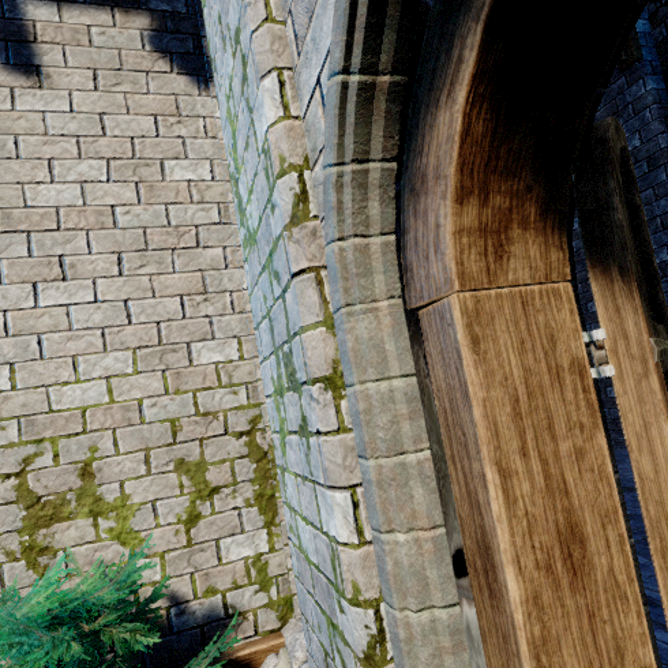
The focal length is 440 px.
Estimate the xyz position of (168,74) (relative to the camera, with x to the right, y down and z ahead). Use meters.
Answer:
(-1.40, -2.15, 3.77)

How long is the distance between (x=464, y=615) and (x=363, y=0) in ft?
4.63

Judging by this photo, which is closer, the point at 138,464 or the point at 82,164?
the point at 138,464

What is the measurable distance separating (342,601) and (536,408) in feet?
3.18

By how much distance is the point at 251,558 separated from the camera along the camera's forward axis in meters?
3.18

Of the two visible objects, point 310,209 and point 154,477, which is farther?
point 154,477

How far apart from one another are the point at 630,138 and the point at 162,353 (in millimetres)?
6294

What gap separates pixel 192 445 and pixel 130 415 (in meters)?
0.51

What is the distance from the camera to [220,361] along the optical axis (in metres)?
3.41

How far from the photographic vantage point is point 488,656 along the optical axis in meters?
1.02

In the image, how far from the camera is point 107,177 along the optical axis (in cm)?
343

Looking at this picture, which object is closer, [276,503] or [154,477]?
[154,477]

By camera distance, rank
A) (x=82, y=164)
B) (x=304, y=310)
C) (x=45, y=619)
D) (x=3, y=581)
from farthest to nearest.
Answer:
(x=82, y=164) > (x=3, y=581) > (x=45, y=619) > (x=304, y=310)

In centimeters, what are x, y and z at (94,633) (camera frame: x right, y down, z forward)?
(-131, 164, 219)

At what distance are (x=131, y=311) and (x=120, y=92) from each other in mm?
1810

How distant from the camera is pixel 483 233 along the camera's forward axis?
106cm

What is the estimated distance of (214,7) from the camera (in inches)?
91.4

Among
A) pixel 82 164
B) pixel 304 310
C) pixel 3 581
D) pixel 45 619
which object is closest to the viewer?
pixel 304 310

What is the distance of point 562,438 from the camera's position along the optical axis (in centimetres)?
105

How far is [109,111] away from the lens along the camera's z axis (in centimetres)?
354

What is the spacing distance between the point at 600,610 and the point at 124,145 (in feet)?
13.2

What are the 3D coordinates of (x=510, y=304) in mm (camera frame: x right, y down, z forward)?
(418, -65, 1077)

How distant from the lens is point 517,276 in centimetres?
109
